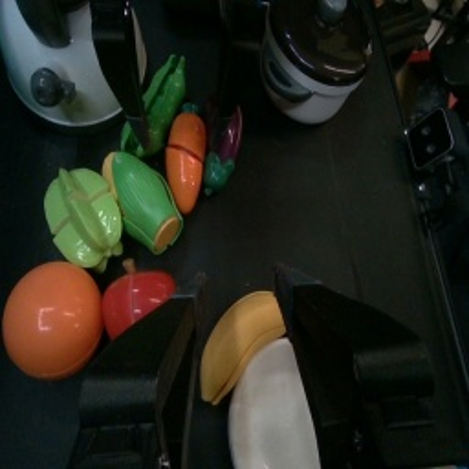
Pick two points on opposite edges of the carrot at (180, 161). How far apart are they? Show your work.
Real size ≈ 3.1 cm
Opposite edges: (166, 159), (202, 164)
Apparent size = √((202 - 166)² + (164 - 159)²) = 36 px
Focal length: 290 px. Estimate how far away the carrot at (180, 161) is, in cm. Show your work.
Depth = focal length × real size / apparent size = 290 × 3.1 / 36 = 25.0 cm
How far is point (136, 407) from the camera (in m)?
0.068
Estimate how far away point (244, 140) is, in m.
0.297
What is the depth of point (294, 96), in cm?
27.9
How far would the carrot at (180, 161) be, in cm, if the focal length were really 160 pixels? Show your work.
Depth = focal length × real size / apparent size = 160 × 3.1 / 36 = 13.8 cm
